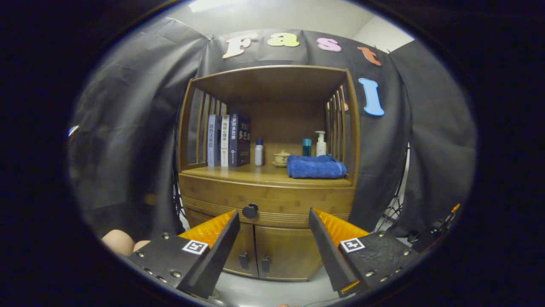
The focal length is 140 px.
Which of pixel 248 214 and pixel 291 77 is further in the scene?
pixel 291 77

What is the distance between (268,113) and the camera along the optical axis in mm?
703

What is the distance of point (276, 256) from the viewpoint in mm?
369

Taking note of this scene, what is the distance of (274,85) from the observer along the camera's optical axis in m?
0.47

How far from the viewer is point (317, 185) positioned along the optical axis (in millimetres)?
348

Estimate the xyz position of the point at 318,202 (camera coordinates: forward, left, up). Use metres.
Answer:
(0.332, -0.111, -0.128)

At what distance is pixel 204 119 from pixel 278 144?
394 millimetres

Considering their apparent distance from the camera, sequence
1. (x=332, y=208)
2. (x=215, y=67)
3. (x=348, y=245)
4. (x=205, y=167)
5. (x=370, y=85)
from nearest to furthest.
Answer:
(x=348, y=245) → (x=332, y=208) → (x=205, y=167) → (x=370, y=85) → (x=215, y=67)

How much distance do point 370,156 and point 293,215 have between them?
66.0 cm

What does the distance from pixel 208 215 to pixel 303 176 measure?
1.092ft

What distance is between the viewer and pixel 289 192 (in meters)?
0.34

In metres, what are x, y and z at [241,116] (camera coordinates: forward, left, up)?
(0.584, 0.154, 0.220)

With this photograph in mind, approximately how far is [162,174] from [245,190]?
63.6 centimetres

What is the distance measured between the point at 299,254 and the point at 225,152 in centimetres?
54.6

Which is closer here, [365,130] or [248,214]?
[248,214]

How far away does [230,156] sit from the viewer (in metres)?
0.57

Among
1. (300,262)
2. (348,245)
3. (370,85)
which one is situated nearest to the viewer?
(348,245)

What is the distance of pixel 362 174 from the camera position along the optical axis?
71.7cm

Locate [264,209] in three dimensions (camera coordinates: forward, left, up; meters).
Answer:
(0.349, 0.031, -0.153)

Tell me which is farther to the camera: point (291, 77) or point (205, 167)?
point (205, 167)

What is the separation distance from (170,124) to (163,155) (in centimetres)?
22.2

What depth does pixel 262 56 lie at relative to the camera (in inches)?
26.05

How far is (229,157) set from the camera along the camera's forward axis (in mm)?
579
